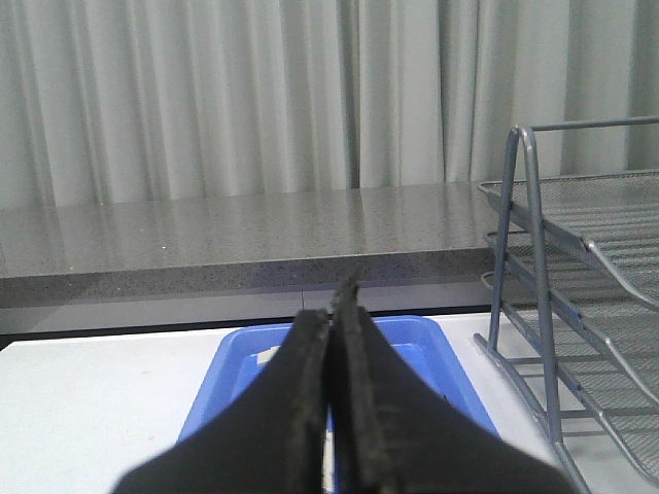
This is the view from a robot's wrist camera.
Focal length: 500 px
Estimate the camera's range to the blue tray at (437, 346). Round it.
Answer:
22 inches
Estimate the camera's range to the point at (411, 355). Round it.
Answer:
23 inches
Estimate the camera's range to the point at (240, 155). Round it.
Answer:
47 inches
